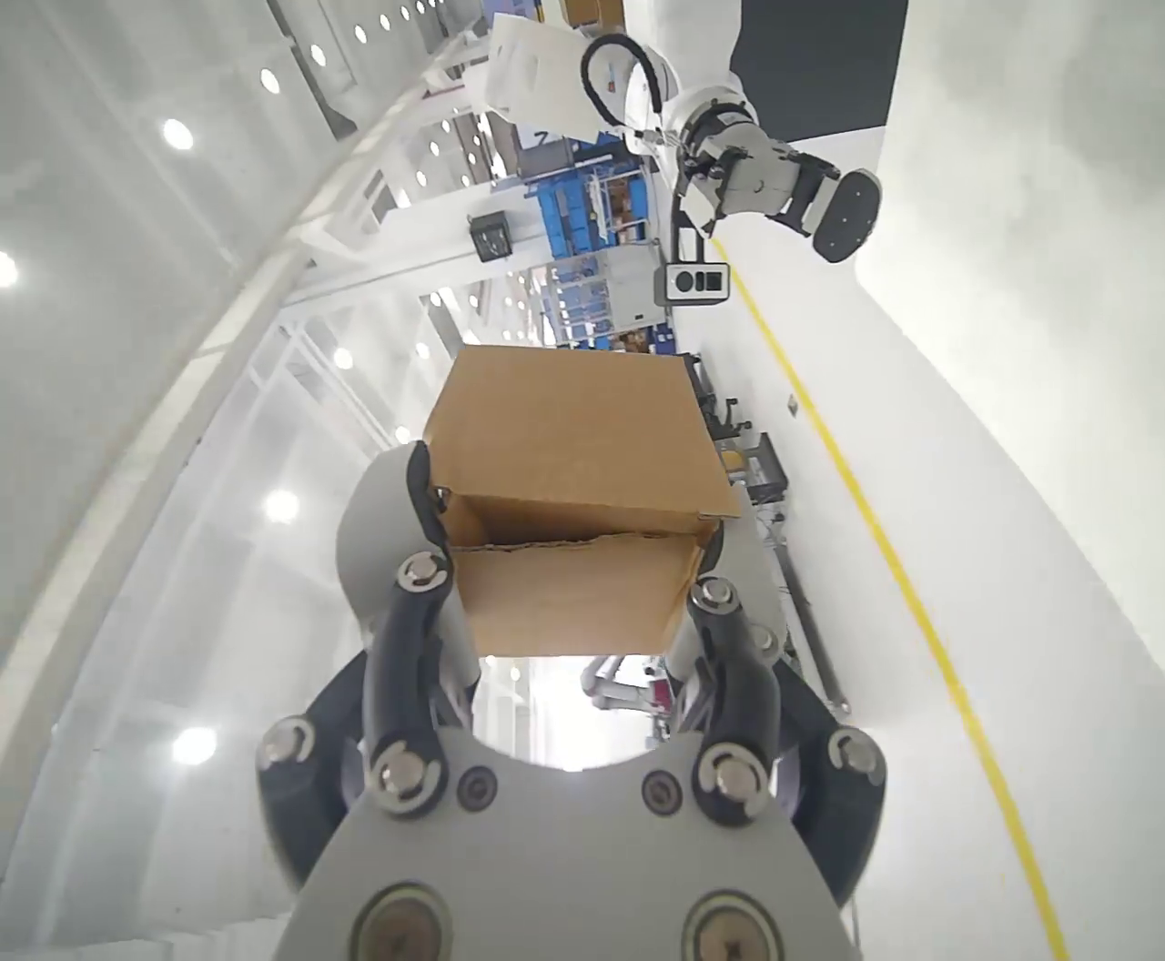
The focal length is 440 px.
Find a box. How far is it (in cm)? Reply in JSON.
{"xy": [580, 471], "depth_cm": 11.0}
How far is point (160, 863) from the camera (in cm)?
452.3
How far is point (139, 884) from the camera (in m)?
4.25
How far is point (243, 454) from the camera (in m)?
5.93
